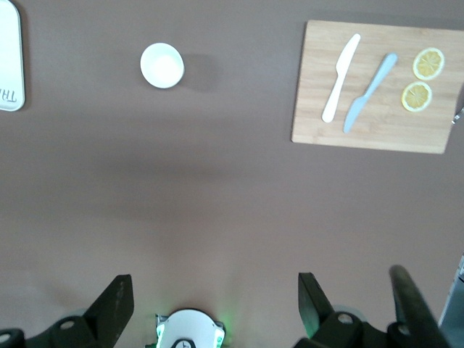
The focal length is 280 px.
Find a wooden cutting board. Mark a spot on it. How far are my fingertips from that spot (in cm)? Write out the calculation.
Where the fingertips would meet: at (215, 277), depth ≈ 16.4 cm
Wooden cutting board: at (386, 126), depth ≈ 59.7 cm
Ahead = object depth - fingertip depth = 59.7 - 16.4 = 43.3 cm
Right of the fingertips ≈ 33.7 cm
Down from the fingertips ≈ -16.4 cm
Distance = √(ahead² + right² + down²) = √(43.3² + 33.7² + (-16.4)²) = 57.3 cm
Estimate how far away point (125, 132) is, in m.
0.623
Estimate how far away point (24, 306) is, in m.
0.771
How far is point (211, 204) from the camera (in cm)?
66.7
